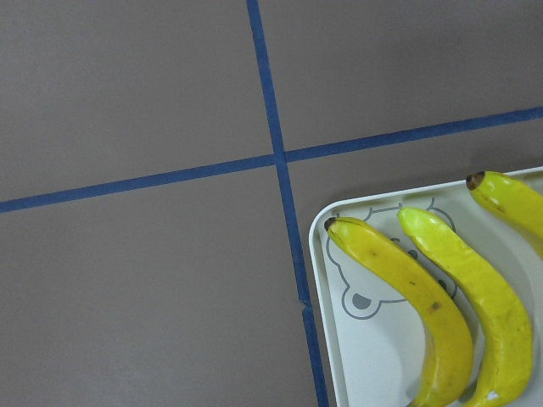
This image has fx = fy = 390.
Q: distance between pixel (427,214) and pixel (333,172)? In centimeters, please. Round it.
8
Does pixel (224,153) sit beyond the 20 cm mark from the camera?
yes
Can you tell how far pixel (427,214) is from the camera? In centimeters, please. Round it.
32
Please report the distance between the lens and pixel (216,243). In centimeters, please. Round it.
36
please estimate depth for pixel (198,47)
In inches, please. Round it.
14
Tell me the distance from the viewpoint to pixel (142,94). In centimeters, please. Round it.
35
